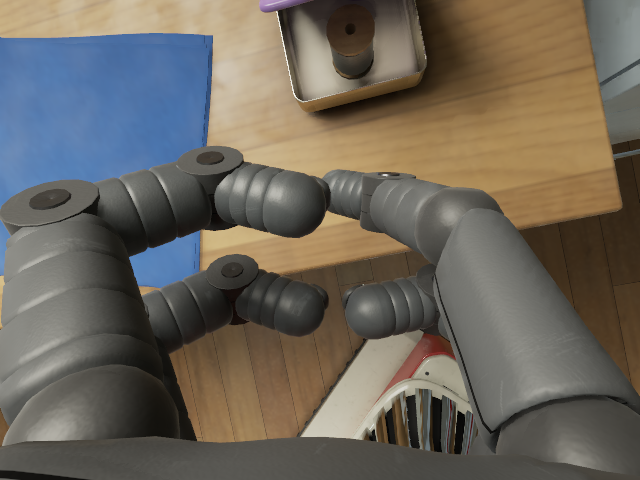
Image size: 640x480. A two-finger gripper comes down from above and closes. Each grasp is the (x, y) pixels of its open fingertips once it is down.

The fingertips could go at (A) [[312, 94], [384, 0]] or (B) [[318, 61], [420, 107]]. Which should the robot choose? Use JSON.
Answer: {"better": "A", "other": "blocked"}

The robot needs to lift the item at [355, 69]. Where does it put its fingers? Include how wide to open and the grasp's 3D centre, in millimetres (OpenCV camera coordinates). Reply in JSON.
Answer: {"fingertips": [[314, 57], [390, 46]], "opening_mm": 52, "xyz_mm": [22, -130, 261]}

